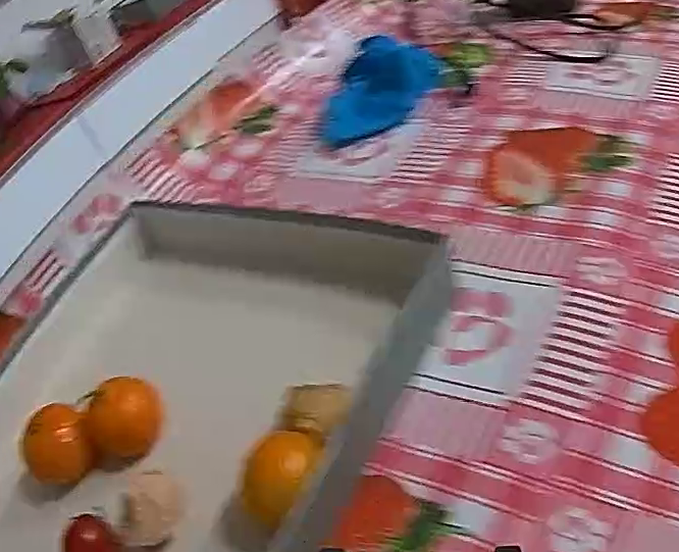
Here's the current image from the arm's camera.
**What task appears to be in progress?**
Sorting or picking produce

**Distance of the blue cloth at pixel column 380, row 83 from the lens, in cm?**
43.5 centimetres

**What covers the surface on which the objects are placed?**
The surface is covered with a pink and white patterned cloth bearing strawberry prints.

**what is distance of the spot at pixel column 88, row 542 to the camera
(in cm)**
21.7 centimetres

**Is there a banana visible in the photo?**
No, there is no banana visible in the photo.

